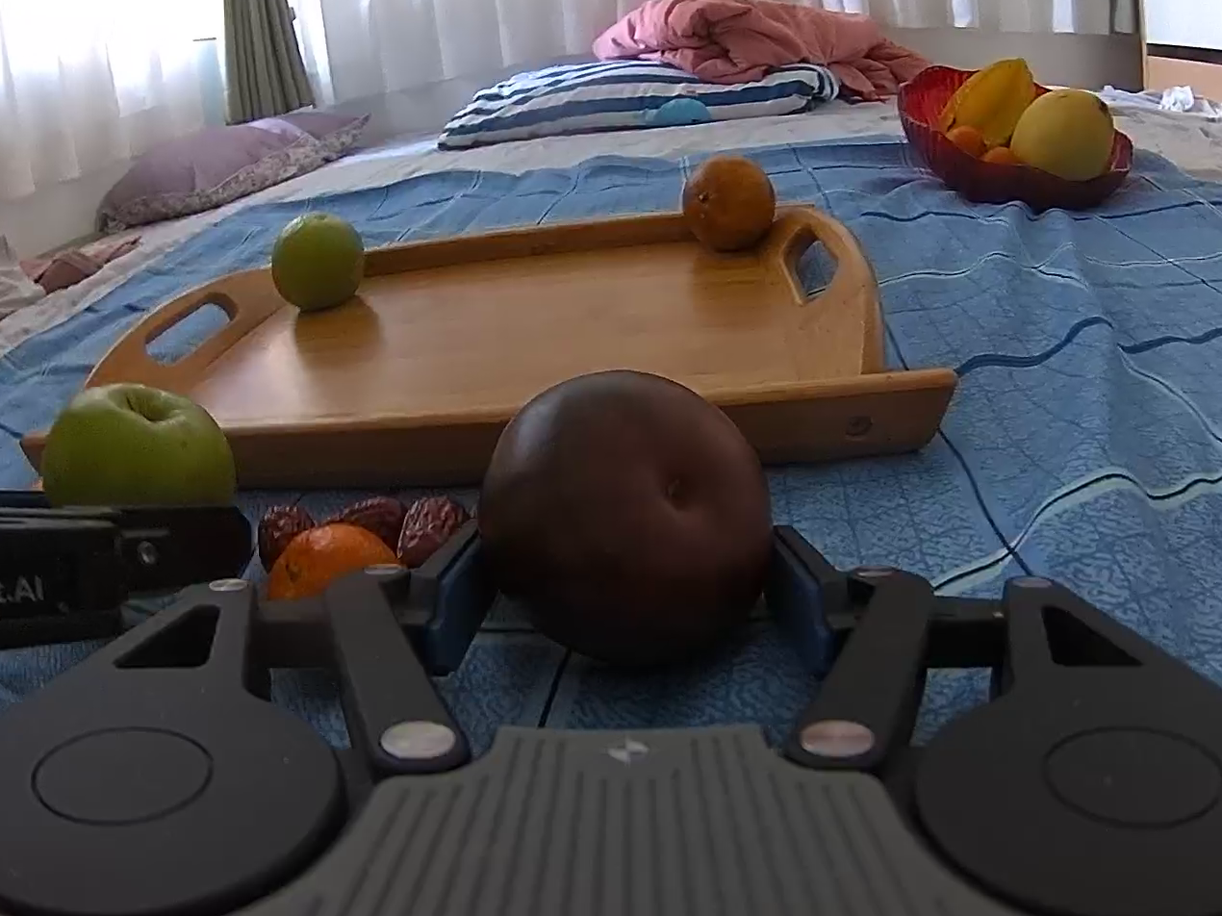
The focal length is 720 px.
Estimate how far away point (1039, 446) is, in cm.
18.8
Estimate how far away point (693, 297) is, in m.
0.340
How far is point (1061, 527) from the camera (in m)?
0.139
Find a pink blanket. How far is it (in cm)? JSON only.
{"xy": [716, 37], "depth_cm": 114.3}
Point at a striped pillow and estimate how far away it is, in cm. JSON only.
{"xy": [603, 92], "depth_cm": 118.6}
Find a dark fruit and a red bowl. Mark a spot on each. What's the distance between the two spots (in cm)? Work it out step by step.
Dark fruit: pixel (625, 519), depth: about 11.2 cm
Red bowl: pixel (983, 184), depth: about 49.1 cm
Offset across the image: about 31.4 cm
Depth offset = 49.1 - 11.2 = 37.9 cm
Distance = sqrt(offset across the image^2 + depth offset^2) = sqrt(31.4^2 + 37.9^2) = 49.2 cm
